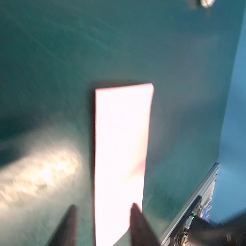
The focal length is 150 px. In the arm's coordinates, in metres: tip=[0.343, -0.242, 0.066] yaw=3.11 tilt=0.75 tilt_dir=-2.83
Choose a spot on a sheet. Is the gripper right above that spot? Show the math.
Sheet: pixel (120, 149)
Spot straight below the gripper: (57, 170)
Offset right in the picture ≈ 0.082 m
Offset up in the picture ≈ -0.004 m
Picture right, in the arm's axes = (cos(yaw), sin(yaw)) = (cos(3.11), sin(3.11)) = (-1.000, 0.032)
Picture up, in the arm's axes = (-sin(yaw), cos(yaw)) = (-0.032, -1.000)
Move = offset right · picture right + offset up · picture up = 0.082 · (-1.000, 0.032) + (-0.004) · (-0.032, -1.000) = (-0.082, 0.007) m
Target = tip + move = (0.343, -0.242) + (-0.082, 0.007) = (0.261, -0.235) m
Length of the move = √((-0.082)² + 0.007²) = 0.082 m
Lined up (within 0.02 m)? 0.082 ≥ 0.02, so no
